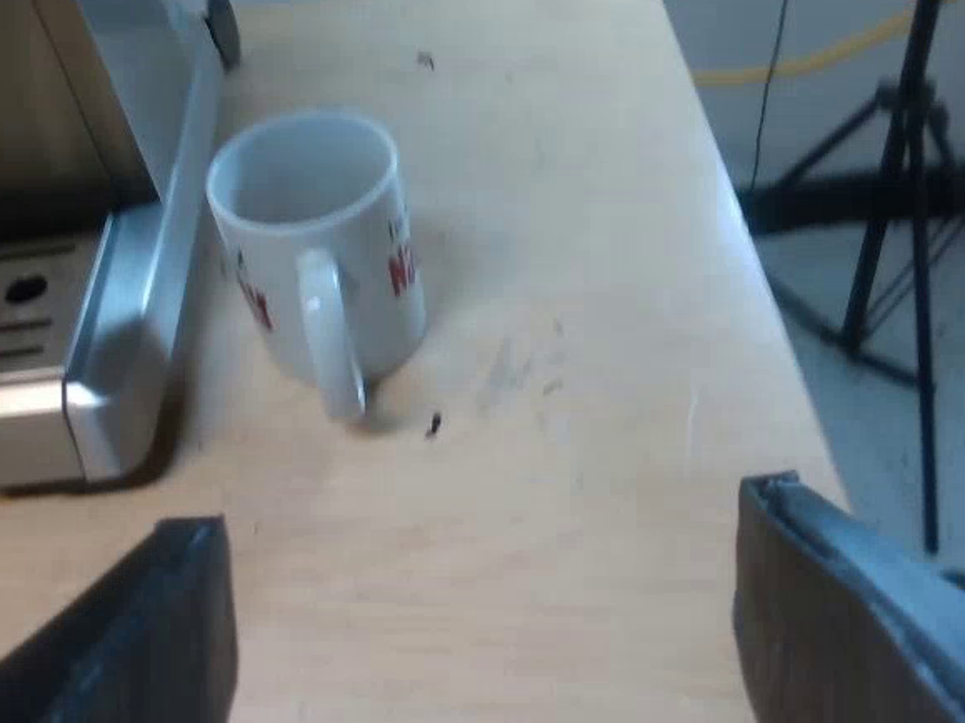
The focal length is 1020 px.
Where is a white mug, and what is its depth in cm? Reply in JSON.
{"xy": [322, 250], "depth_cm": 40.9}
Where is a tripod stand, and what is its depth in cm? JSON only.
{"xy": [872, 244], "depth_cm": 129.8}
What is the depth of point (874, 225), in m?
1.280
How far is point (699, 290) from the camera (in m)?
0.491
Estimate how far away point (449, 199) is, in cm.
55.9
